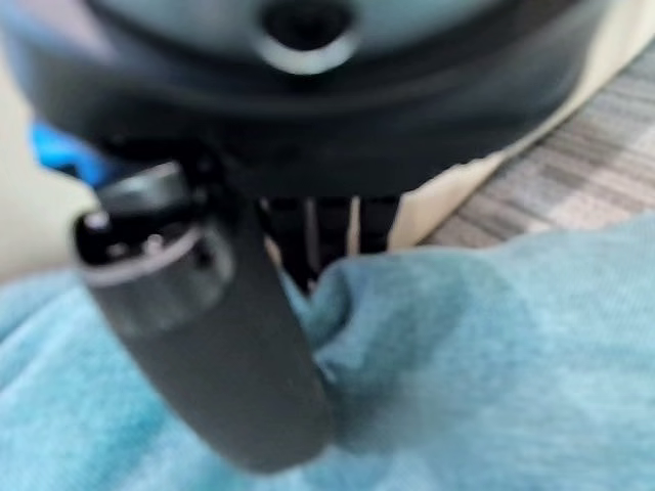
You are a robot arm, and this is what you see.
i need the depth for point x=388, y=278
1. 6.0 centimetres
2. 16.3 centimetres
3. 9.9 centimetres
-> 3
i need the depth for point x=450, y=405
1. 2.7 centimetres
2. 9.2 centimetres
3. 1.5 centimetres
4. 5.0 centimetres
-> 2
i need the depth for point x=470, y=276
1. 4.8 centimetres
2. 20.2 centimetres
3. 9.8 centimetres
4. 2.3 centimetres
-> 3
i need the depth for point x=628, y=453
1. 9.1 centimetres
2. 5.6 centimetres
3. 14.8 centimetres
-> 1
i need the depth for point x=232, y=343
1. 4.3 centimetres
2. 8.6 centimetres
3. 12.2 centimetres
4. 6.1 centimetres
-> 4
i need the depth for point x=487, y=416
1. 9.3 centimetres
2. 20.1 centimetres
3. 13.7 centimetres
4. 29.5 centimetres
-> 1
